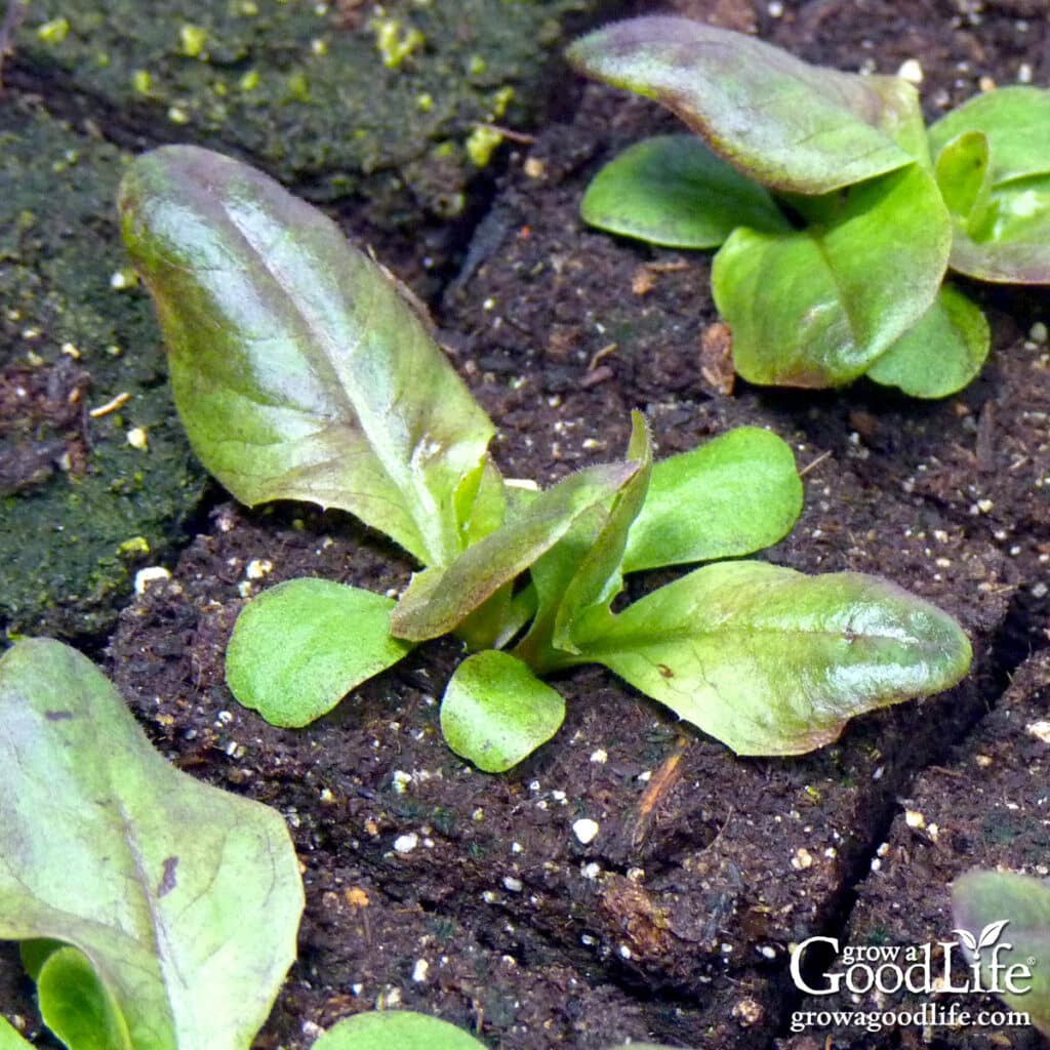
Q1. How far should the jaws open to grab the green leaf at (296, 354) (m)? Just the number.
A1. 0.017

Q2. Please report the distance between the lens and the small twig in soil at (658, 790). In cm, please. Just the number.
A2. 12.6

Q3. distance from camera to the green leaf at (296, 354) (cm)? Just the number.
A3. 13.7

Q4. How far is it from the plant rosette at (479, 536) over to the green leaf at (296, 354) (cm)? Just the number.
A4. 1.8

